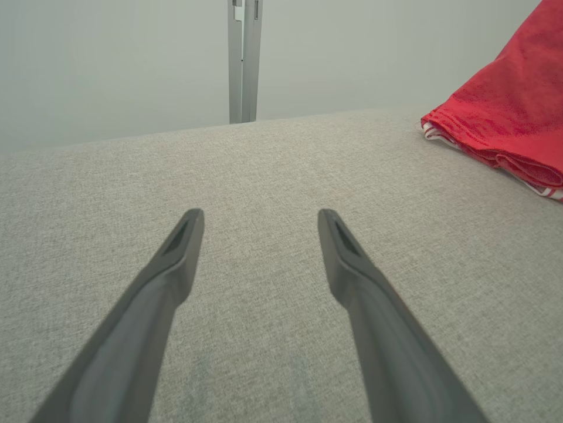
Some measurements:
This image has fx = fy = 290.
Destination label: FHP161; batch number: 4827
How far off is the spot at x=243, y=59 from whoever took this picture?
0.628 m
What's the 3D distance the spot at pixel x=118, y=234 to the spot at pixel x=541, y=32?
0.456 m
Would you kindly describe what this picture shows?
Two grey gripper fingers reach out over a textured, greyish-beige fabric surface, with a piece of cloth at the right and a pale wall with a metal strip behind.
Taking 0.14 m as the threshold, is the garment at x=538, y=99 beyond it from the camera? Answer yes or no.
yes
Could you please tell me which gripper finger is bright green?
Neither finger is bright green, as both are grey.
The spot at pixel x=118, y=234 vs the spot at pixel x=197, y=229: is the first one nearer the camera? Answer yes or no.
no
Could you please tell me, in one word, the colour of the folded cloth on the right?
Red
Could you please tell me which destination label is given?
The destination label given is FHP161.
